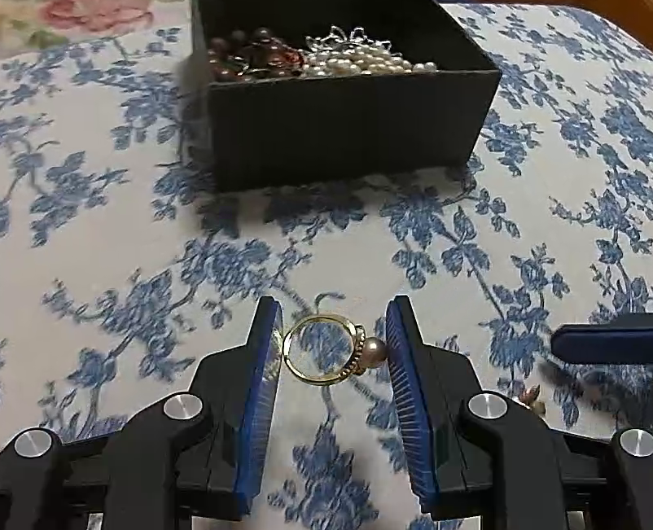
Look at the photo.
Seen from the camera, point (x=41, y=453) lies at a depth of 0.068 m.
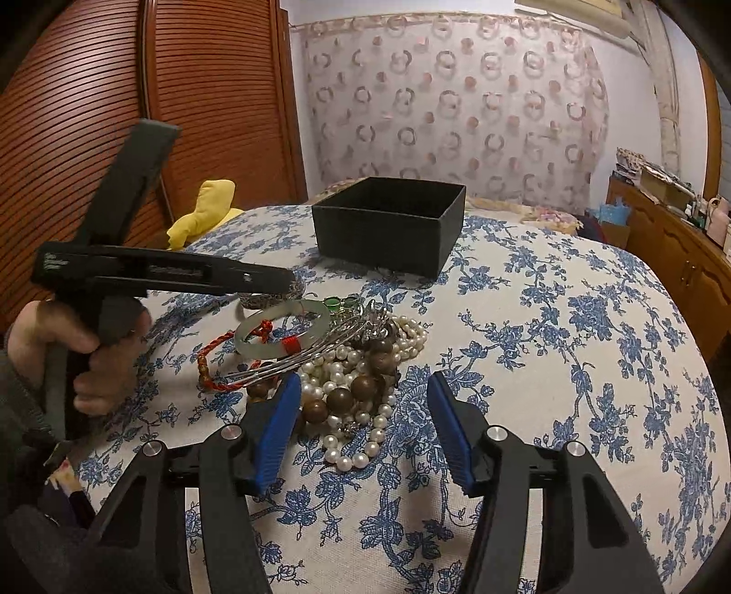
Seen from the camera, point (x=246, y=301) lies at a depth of 0.230 m.
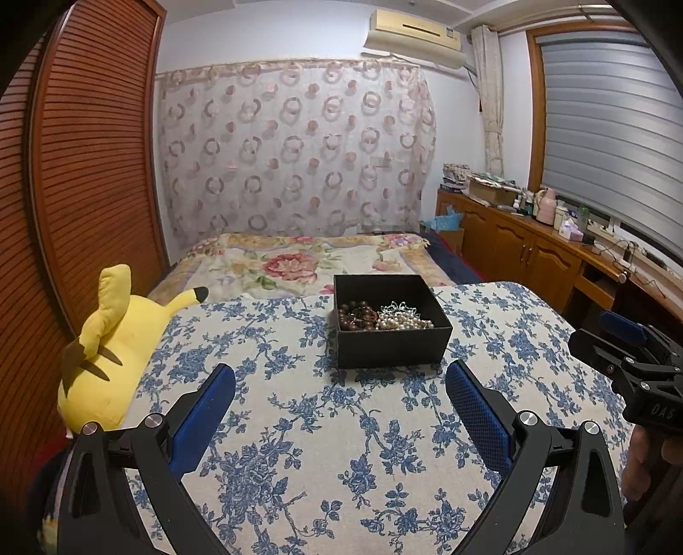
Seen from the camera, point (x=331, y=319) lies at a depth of 0.375 m.
